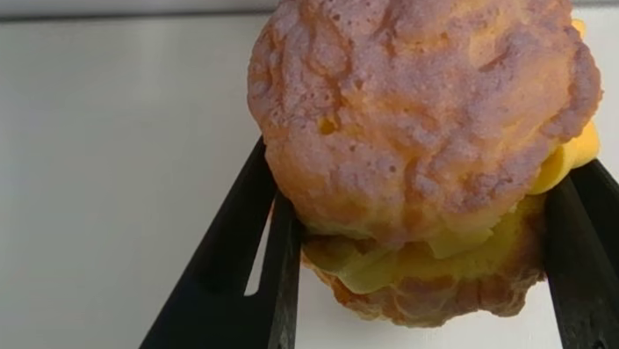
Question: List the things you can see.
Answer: A golden-brown bun with a yellow filling, black gripper fingers and a pale surface.

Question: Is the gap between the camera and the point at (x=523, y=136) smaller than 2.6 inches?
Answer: no

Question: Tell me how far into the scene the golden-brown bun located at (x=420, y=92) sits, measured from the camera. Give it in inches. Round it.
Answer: around 4 inches

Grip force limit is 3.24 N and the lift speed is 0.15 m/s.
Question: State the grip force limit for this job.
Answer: The grip force limit is 3.24 N.

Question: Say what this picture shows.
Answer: A black gripper is closed around a golden-brown bun with a yellow filling, above a pale surface.

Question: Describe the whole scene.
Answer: A bumpy, golden-brown bun with a yellow layer in the middle sits between two black gripper fingers. Behind it is a plain, pale surface with a darker line along its top edge.

